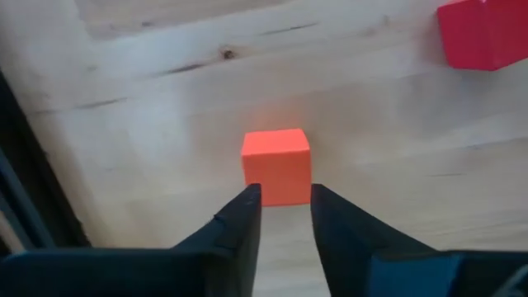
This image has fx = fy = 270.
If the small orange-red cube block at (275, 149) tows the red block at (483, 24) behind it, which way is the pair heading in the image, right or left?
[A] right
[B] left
[B]
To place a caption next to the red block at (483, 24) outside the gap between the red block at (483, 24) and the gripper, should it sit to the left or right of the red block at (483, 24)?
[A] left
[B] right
[B]
